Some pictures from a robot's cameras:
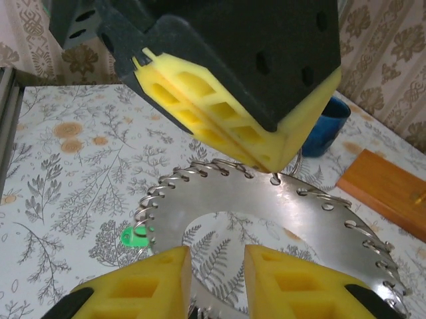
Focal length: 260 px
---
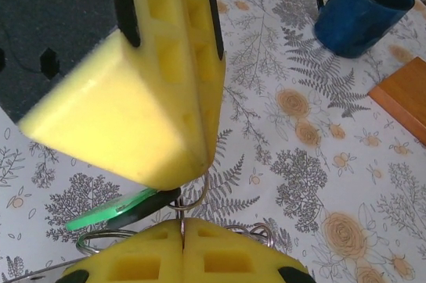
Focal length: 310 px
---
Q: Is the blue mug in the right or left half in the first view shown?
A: right
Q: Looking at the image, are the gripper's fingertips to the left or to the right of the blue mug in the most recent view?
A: left
